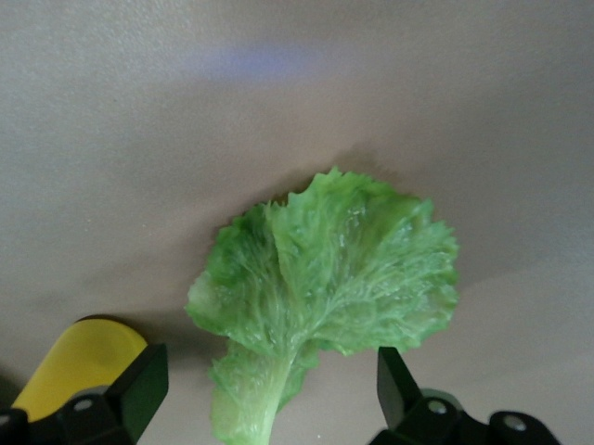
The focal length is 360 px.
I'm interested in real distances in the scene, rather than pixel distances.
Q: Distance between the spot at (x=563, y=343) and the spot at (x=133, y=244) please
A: Approximately 0.237 metres.
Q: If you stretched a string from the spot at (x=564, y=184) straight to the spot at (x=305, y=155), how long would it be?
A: That's roughly 0.109 metres.
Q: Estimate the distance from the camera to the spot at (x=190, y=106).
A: The depth is 0.130 metres.
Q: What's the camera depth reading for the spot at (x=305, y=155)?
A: I'd estimate 0.141 metres.
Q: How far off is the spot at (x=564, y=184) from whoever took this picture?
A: The spot at (x=564, y=184) sits about 0.149 metres away.
